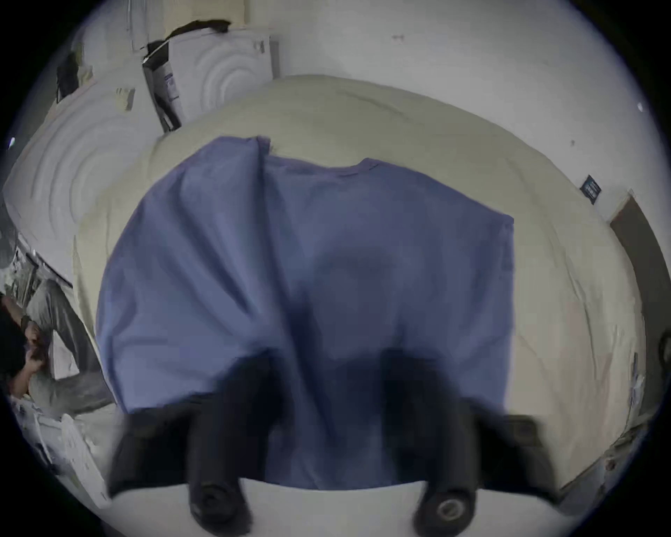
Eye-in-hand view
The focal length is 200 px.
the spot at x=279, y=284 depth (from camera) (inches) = 5
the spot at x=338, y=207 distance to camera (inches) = 6
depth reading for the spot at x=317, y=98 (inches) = 13
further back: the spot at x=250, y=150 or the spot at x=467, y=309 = spot at x=250, y=150
